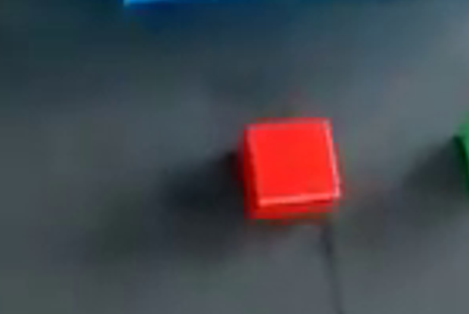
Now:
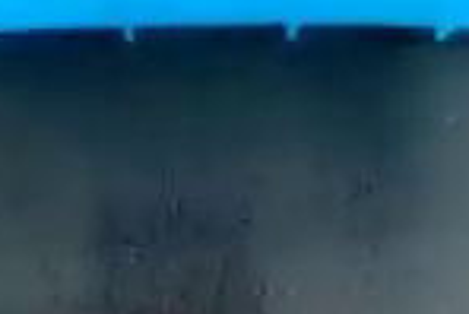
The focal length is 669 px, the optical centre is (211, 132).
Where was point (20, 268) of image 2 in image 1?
[179, 109]
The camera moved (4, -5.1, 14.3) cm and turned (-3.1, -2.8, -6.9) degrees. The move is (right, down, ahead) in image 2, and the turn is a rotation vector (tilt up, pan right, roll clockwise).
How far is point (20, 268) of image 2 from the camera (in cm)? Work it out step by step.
Match in image 1: (179, 109)
Lens distortion: too large to triangulate
Estimated depth ≈ 12.7 cm
